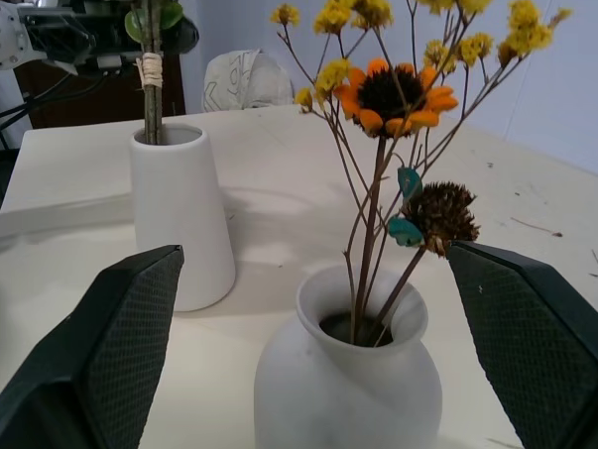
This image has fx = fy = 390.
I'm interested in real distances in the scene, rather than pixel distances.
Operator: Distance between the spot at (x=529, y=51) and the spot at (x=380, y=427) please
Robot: The actual distance between the spot at (x=529, y=51) and the spot at (x=380, y=427) is close to 146 millimetres.
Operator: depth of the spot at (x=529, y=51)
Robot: The spot at (x=529, y=51) is at a depth of 140 millimetres.
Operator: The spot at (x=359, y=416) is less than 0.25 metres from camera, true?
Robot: yes
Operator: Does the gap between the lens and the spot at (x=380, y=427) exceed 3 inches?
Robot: yes
